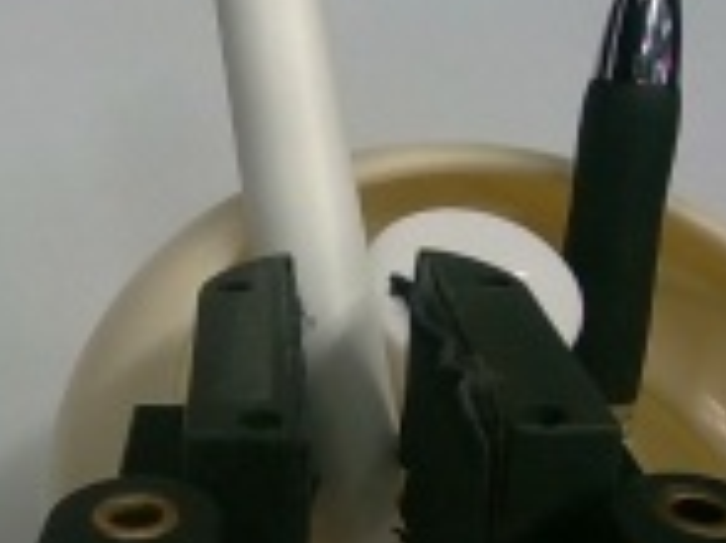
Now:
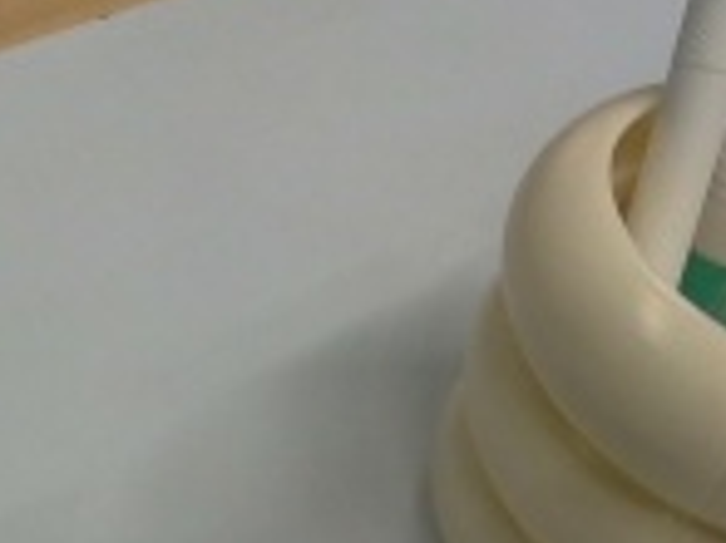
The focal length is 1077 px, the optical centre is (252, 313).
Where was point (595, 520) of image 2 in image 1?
out of view
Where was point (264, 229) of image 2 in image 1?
out of view
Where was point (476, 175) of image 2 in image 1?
[153, 211]
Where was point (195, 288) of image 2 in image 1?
out of view
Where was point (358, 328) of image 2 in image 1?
out of view
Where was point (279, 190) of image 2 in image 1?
out of view
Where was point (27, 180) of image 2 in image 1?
out of view
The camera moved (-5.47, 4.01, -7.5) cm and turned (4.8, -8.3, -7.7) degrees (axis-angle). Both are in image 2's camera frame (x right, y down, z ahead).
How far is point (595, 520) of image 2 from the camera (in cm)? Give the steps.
Match in image 1: out of view, so can't triangulate
Depth by eye ≈ 18.6 cm
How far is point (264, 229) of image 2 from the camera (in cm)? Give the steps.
Match in image 1: out of view, so can't triangulate
Depth by eye ≈ 31.4 cm
